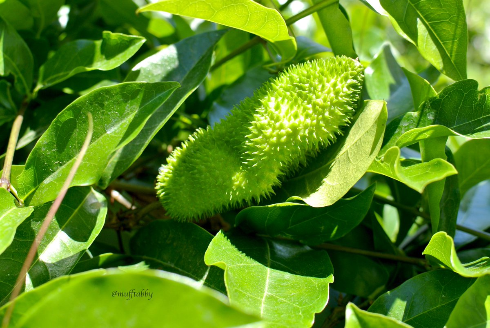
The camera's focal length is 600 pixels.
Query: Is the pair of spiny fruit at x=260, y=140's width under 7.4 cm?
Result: Yes
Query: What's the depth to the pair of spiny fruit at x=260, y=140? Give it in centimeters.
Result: 25.1 cm
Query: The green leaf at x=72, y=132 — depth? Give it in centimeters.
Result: 24.0 cm
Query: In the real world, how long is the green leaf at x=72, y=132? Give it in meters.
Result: 0.076 m
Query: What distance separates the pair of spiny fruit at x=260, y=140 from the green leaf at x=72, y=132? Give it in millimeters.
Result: 76 mm
